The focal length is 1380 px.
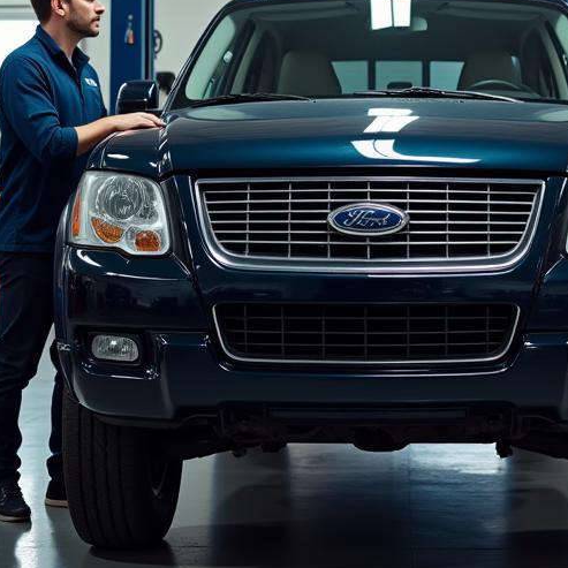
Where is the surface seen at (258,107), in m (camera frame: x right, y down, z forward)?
(-0.07, -0.46, 3.60)

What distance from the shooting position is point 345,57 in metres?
4.29

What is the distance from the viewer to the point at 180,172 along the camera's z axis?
3.24 m

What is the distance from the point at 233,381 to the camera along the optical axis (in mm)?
3149

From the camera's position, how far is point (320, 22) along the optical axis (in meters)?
4.39

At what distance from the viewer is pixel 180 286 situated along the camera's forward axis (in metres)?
3.15

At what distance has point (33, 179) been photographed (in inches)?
167

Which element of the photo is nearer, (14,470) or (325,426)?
(325,426)

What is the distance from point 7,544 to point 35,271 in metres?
0.80

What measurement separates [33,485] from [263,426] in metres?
1.90

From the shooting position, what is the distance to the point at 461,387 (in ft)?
10.1

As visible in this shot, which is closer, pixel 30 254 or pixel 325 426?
pixel 325 426

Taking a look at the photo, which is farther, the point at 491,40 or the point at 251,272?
the point at 491,40

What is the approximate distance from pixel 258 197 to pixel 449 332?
536 millimetres

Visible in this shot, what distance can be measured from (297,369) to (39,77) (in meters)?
1.55

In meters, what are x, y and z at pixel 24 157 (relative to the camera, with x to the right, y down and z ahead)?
(-0.78, -0.39, 4.26)

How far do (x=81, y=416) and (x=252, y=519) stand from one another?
2.87ft

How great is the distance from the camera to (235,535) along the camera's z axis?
13.3ft

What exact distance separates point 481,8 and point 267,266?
65.5 inches

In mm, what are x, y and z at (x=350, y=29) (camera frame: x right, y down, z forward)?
(210, -810, 4360)

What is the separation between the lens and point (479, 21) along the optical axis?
14.3 ft
